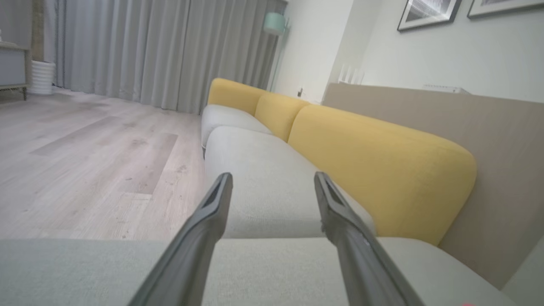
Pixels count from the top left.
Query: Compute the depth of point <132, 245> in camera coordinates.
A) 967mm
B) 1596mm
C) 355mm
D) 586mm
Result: C
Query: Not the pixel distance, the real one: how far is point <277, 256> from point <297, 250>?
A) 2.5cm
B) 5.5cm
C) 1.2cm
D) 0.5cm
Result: B
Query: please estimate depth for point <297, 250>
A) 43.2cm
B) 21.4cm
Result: A
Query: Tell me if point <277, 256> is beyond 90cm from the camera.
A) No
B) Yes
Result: A
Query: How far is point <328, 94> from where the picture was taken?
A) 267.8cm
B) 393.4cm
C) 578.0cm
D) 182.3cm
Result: D
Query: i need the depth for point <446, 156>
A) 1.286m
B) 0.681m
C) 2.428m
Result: B
